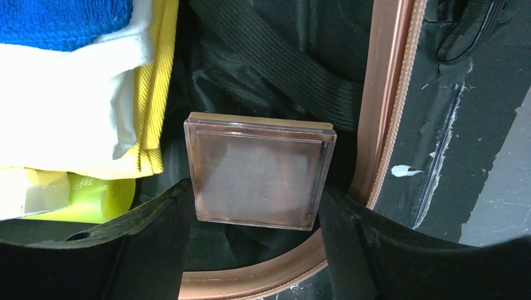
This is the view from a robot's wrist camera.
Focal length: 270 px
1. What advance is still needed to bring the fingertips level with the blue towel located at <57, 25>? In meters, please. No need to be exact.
Approximately 0.01 meters.
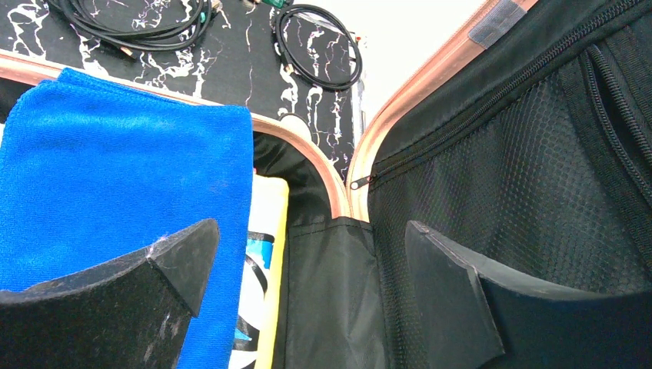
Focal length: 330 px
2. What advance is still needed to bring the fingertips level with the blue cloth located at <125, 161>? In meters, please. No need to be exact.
Approximately 0.08 meters.
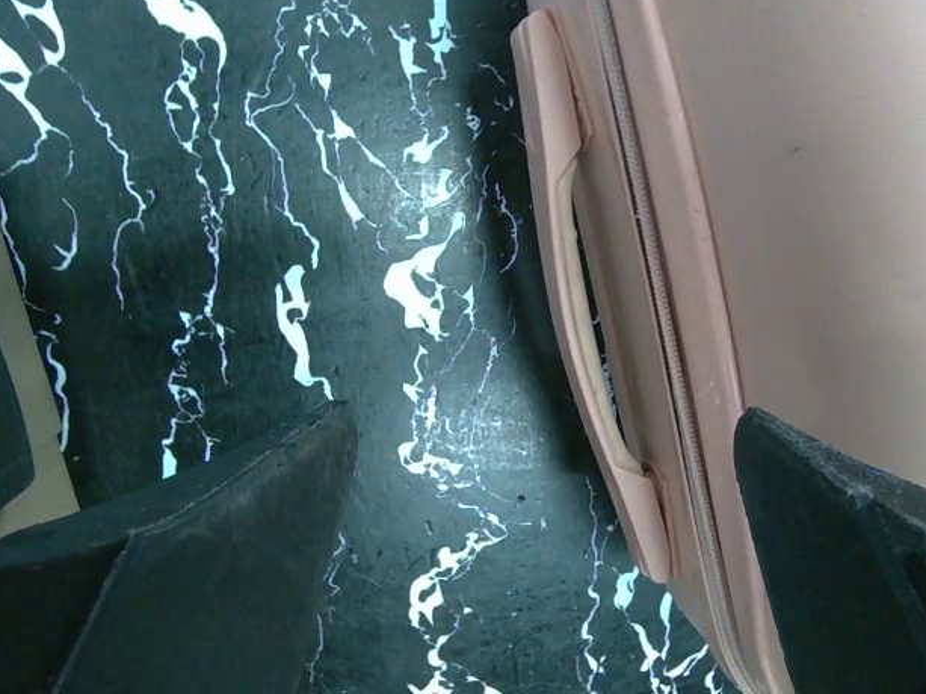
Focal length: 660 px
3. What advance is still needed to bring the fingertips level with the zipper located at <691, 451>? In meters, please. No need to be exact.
Approximately 0.02 meters.
